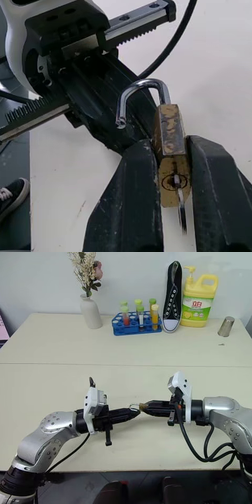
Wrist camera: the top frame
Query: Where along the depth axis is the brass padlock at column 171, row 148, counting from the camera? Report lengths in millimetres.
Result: 92 mm
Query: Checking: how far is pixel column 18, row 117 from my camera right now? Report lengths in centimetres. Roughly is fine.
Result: 15 cm
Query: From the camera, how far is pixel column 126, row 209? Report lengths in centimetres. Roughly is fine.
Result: 7 cm
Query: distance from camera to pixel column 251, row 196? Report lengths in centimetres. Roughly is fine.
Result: 7 cm
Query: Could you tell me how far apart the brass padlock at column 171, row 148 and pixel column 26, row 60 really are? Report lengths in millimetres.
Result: 110 mm
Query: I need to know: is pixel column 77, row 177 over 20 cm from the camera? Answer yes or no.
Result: Yes
